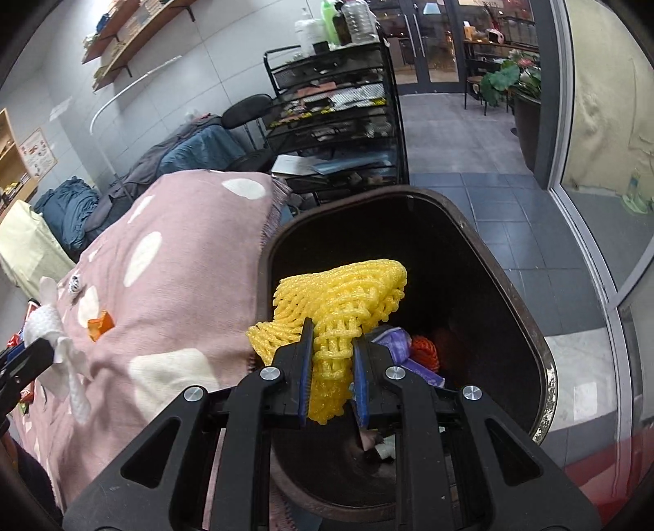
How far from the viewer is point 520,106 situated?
107.5 centimetres

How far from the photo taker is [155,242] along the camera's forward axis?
0.231 m

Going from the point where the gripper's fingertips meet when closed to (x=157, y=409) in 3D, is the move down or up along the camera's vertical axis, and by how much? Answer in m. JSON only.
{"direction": "down", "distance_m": 0.054}

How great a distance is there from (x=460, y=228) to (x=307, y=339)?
7.35 inches

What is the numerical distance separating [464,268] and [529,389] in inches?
5.24

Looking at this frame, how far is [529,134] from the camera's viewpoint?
1145 millimetres

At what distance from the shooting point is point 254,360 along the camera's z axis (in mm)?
170

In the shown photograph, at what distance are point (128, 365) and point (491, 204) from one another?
1.448 meters

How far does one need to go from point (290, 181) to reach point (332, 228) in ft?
1.480

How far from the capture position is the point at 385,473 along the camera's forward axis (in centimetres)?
27.7

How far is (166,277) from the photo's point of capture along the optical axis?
0.626 feet

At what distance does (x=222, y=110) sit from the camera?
1.150 meters

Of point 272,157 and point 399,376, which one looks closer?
point 399,376

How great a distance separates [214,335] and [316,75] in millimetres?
703

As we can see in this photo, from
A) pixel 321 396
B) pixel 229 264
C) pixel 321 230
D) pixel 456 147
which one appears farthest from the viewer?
pixel 456 147

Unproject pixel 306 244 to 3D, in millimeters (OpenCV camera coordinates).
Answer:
(-30, -24, 299)

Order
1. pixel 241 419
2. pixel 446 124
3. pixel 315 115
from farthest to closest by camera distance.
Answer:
pixel 446 124, pixel 315 115, pixel 241 419

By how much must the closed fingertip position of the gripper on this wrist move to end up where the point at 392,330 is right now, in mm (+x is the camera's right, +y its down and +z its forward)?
(89, 62, 228)

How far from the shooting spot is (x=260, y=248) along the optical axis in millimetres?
290

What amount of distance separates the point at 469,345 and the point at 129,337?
0.333m

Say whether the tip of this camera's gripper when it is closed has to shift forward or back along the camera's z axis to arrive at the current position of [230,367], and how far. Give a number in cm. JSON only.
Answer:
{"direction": "forward", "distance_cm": 2.2}

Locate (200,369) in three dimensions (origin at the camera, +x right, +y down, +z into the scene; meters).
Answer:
(-0.085, 0.068, 0.136)

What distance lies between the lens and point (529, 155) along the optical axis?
1.267 metres

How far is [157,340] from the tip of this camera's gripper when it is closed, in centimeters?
13.6

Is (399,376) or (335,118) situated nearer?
(399,376)

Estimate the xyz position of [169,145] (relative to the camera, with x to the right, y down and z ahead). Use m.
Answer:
(-0.723, -0.527, 0.851)

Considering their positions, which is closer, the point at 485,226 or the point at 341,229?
the point at 341,229
